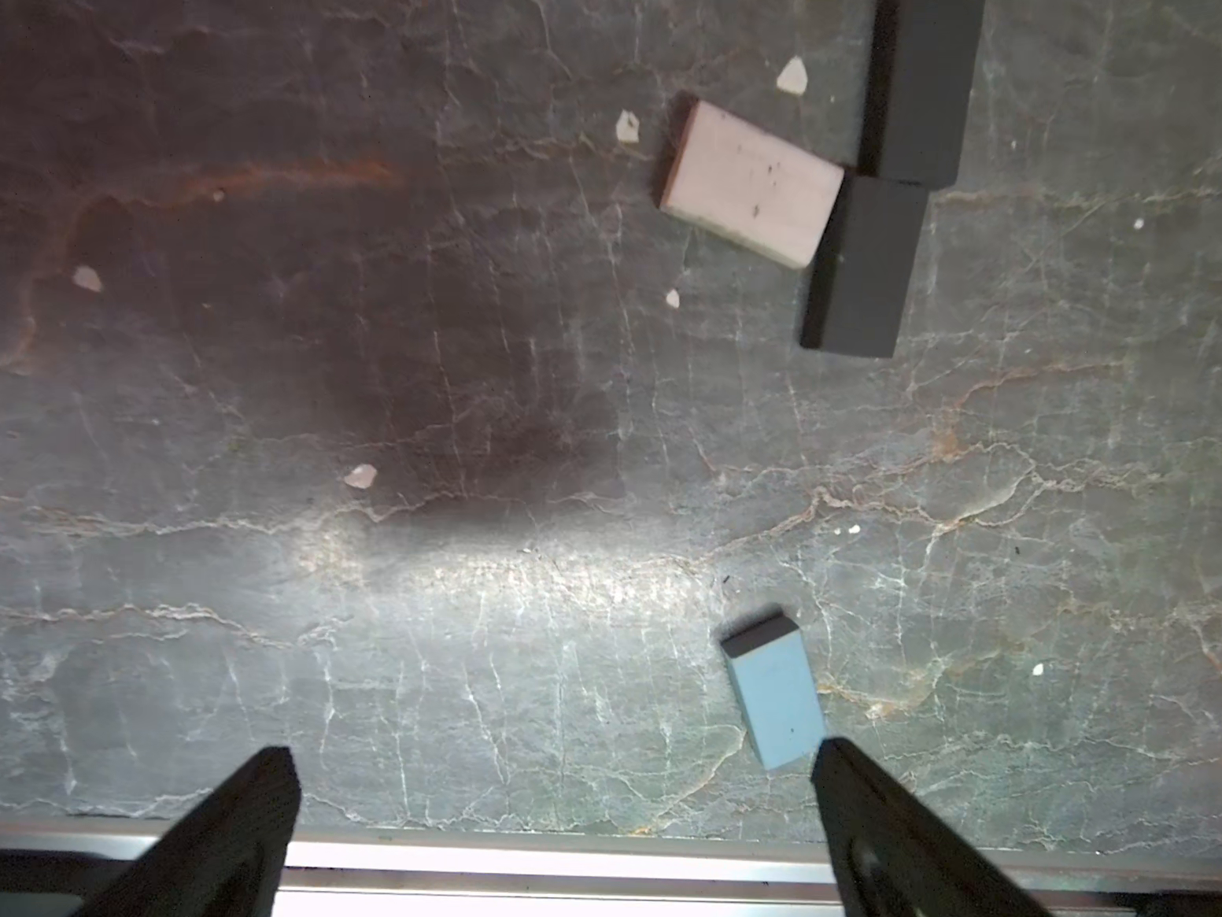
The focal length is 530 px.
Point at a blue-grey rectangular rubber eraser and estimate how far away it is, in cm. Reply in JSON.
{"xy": [767, 654], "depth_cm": 17.3}
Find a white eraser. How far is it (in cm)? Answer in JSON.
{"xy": [746, 185], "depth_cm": 14.0}
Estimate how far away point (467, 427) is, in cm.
15.4
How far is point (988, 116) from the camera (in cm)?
15.6
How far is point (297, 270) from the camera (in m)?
0.14
